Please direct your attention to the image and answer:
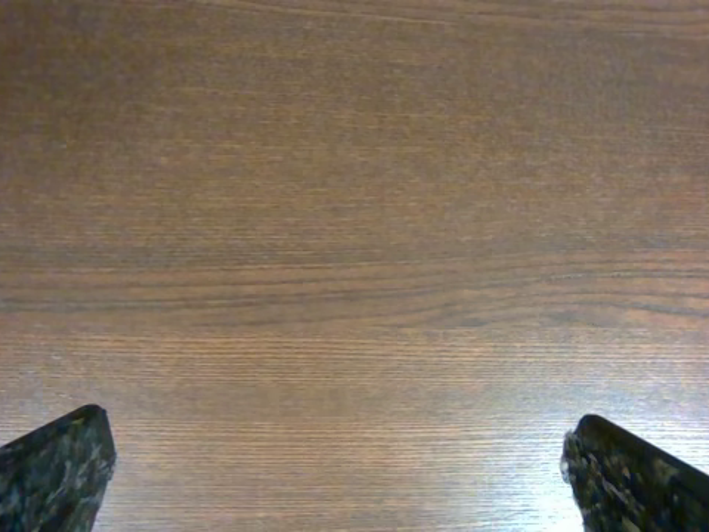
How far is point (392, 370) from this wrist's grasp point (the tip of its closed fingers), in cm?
17.3

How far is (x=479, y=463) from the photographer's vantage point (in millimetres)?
267

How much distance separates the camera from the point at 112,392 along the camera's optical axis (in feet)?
0.829

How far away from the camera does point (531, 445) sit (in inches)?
10.61

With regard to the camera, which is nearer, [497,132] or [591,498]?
[591,498]

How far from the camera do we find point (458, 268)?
269 millimetres

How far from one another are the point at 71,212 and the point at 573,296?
28.1cm

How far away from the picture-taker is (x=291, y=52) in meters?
0.265

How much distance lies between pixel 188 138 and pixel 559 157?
209mm

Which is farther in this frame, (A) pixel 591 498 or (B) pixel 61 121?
(B) pixel 61 121

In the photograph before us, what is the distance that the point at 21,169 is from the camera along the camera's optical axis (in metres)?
0.252

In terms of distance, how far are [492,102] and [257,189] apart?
0.142m

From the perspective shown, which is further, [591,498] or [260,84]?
[260,84]

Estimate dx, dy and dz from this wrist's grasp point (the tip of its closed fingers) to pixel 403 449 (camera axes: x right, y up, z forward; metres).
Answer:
(0.029, -0.068, 0.169)

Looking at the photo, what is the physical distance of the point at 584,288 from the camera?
10.80 inches

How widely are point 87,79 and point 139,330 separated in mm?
138

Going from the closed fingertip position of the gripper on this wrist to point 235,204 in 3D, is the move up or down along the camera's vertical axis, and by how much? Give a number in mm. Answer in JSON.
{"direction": "up", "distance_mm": 67}

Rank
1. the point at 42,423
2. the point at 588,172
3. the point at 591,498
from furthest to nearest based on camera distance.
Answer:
the point at 588,172
the point at 42,423
the point at 591,498

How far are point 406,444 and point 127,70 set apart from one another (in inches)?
10.04

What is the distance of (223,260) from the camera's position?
0.259 metres

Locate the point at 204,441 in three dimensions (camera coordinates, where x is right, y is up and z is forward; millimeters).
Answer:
(-80, -94, 256)

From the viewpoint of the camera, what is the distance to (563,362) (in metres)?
0.272

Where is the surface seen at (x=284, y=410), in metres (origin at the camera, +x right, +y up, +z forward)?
(-0.038, -0.078, 0.260)

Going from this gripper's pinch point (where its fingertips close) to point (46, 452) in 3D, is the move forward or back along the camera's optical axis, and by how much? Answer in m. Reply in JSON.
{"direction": "back", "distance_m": 0.022}

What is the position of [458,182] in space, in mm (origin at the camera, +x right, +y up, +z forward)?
(59, 47, 271)

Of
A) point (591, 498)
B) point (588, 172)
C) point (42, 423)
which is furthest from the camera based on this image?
point (588, 172)

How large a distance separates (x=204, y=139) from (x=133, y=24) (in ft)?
0.243
